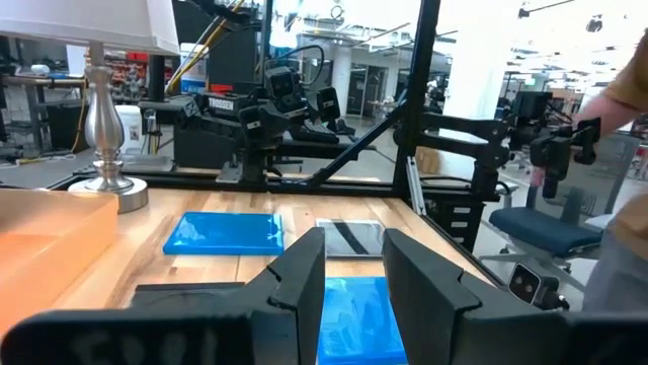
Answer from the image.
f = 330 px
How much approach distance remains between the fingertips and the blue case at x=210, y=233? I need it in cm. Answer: 32.8 centimetres in the pointing direction.
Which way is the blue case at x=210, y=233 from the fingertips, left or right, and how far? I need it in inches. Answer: 7.2 inches to the left or so.
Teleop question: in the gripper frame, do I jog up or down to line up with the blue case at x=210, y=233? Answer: Go down.
